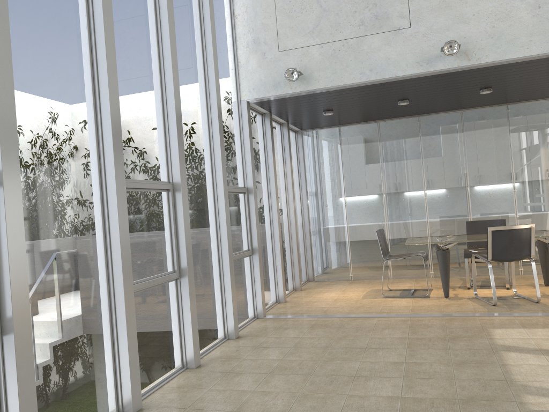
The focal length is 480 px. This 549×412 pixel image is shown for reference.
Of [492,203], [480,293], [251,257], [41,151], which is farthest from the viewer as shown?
[492,203]

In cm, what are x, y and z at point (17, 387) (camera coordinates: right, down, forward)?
(-128, 90, 237)

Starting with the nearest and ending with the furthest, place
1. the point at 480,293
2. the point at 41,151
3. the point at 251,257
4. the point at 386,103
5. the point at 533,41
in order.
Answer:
1. the point at 41,151
2. the point at 533,41
3. the point at 251,257
4. the point at 480,293
5. the point at 386,103

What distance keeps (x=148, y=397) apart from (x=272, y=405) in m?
0.97

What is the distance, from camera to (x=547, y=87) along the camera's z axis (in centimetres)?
652

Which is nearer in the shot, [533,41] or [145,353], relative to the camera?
[145,353]

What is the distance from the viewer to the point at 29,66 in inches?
108

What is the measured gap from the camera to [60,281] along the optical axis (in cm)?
285

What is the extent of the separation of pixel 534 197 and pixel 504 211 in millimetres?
471

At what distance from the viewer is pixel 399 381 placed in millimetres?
3454

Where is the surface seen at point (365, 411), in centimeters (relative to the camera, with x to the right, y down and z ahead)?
(58, 129, 299)

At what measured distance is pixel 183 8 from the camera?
4.69m

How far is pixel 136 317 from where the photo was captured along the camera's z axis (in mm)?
3551

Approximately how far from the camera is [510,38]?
4980mm

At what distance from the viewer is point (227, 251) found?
4.99 meters

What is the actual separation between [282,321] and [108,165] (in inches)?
123

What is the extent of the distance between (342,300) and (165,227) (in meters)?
3.32

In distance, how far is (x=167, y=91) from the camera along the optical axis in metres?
4.15

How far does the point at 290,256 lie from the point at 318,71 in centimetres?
313

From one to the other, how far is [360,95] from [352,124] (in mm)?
2140

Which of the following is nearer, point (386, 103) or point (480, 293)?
point (480, 293)

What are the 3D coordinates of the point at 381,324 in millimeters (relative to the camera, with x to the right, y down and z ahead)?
(1150, 1271, 5111)

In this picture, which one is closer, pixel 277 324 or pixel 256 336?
pixel 256 336
